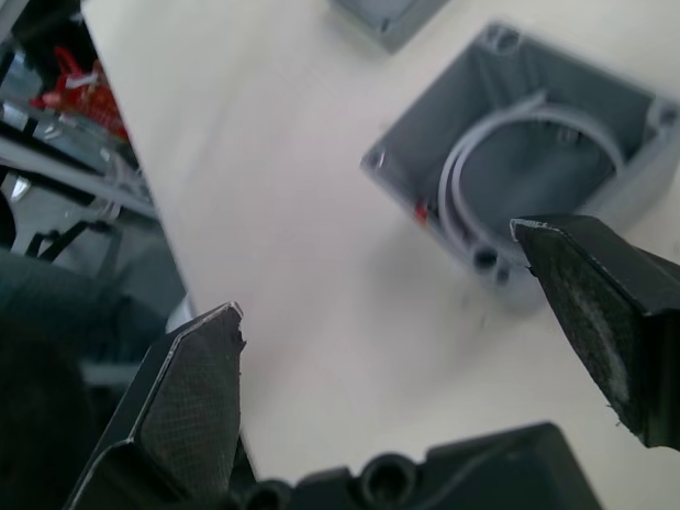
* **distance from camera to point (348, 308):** 185 mm.
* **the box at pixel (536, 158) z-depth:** 161 mm.
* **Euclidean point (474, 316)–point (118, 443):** 133 mm.
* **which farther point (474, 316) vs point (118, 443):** Point (474, 316).
